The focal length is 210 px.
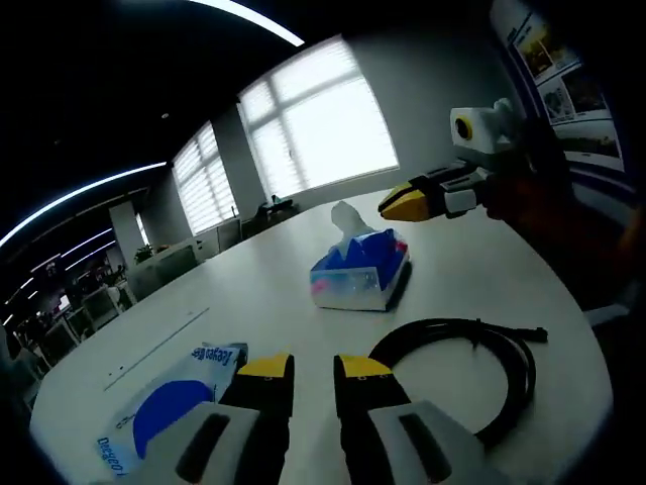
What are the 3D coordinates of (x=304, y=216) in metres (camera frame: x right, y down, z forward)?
(-0.101, -0.235, 1.331)

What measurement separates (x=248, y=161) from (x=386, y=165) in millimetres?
1909

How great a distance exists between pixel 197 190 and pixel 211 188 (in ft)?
1.629

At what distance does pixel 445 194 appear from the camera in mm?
174

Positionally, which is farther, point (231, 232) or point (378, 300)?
point (231, 232)

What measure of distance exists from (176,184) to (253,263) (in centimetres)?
457.5

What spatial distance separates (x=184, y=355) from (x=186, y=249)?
0.933 m

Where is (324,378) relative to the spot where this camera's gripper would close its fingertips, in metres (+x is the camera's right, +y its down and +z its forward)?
(0.006, 0.057, 0.039)

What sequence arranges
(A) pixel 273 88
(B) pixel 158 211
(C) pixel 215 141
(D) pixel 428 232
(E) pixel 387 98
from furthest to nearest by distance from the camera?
(B) pixel 158 211 → (C) pixel 215 141 → (A) pixel 273 88 → (E) pixel 387 98 → (D) pixel 428 232

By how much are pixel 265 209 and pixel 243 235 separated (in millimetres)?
470

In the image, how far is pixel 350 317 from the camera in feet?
0.782

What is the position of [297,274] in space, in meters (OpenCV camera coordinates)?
(-0.046, 0.040, 0.422)

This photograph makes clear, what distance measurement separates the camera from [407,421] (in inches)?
1.90

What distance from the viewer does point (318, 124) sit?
2207 millimetres

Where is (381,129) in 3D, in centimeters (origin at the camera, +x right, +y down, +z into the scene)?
(64.0, -131.3, 192.2)

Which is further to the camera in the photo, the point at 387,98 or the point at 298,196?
the point at 298,196

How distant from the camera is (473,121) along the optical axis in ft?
0.438

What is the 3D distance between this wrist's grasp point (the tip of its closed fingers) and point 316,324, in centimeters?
12.5

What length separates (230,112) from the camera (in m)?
2.593

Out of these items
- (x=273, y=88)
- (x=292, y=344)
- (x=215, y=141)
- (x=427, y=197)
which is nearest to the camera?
(x=427, y=197)

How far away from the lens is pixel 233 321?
12.10 inches

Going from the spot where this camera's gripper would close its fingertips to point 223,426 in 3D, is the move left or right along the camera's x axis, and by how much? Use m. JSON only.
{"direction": "left", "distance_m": 0.027}

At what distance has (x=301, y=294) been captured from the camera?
13.19 inches

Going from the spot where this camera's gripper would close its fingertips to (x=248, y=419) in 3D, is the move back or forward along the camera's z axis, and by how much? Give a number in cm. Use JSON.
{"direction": "back", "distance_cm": 7.4}

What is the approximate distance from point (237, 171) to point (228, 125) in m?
0.805

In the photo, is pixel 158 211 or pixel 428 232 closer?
pixel 428 232

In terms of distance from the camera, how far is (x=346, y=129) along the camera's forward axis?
2.095 metres
